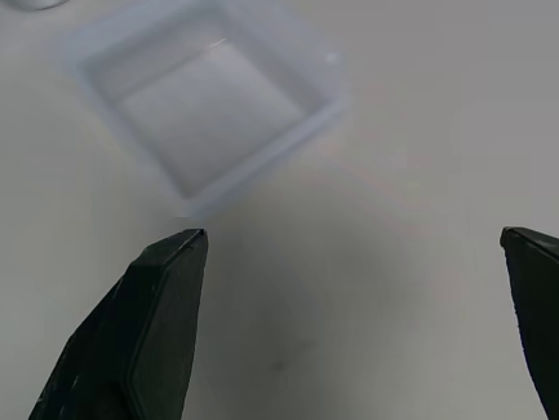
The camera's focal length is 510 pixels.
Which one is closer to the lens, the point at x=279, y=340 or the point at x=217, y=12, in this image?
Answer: the point at x=279, y=340
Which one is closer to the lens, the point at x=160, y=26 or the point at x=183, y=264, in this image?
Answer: the point at x=183, y=264
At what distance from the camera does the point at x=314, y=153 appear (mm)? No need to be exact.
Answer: approx. 261 millimeters
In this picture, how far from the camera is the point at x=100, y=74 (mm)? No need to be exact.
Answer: approx. 294 millimeters
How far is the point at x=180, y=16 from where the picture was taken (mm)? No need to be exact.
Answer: approx. 291 millimeters
